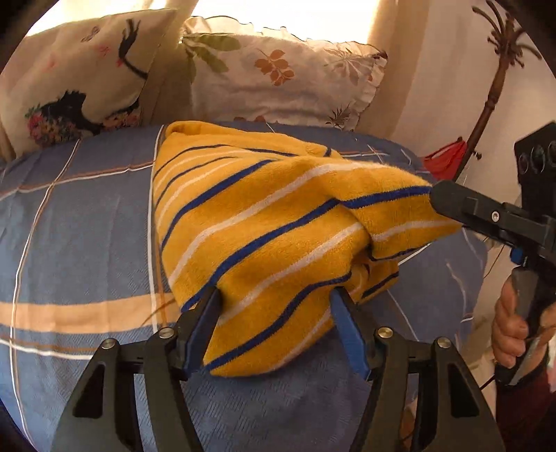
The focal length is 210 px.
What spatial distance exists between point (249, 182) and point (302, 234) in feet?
0.13

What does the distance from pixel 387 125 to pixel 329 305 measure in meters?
0.70

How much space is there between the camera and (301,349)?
0.11m

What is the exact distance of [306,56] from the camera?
1.051 ft

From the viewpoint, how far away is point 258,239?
0.11 m

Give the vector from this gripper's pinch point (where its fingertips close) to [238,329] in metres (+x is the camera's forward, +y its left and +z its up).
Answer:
(-0.026, 0.020, -0.016)

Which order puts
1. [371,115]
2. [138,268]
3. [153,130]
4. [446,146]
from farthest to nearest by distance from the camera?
[446,146], [371,115], [153,130], [138,268]

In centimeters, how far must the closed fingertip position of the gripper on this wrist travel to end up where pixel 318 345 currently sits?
5.5

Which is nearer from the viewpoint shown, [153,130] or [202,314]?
[202,314]

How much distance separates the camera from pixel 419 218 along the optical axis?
0.320 ft

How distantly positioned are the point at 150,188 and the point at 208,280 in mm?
171

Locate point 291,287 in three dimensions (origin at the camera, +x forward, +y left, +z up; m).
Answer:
(0.106, -0.007, -0.027)

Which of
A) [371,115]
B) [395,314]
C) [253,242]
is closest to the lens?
[253,242]

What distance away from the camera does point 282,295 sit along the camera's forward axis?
0.347 ft

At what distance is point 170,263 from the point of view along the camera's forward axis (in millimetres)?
123

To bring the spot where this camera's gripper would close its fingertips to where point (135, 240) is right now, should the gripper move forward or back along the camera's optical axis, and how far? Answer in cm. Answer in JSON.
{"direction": "forward", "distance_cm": 3.4}

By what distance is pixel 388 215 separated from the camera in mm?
101

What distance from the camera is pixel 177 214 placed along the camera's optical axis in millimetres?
124

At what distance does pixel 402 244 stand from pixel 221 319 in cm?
10.8

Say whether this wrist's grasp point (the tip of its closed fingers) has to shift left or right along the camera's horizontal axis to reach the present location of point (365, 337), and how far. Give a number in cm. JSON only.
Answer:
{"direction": "right", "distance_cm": 3.4}

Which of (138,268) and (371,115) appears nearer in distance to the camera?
(138,268)

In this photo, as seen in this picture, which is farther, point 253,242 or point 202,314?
point 253,242

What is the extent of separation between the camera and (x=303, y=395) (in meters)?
0.11

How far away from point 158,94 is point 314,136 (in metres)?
0.35

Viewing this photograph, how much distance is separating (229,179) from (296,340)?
100mm

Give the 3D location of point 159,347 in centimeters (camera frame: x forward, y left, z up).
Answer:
(6.2, 4.3, -4.2)

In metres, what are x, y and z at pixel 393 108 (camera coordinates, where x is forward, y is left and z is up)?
(0.520, -0.371, 0.399)
